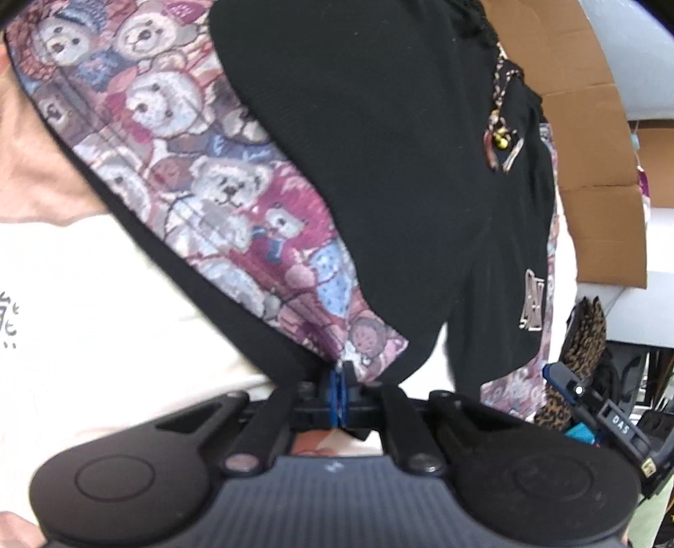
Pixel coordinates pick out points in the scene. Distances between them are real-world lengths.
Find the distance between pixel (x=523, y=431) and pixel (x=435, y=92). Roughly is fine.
24 centimetres
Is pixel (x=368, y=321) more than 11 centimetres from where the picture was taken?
Yep
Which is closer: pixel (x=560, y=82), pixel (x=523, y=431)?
Pixel (x=523, y=431)
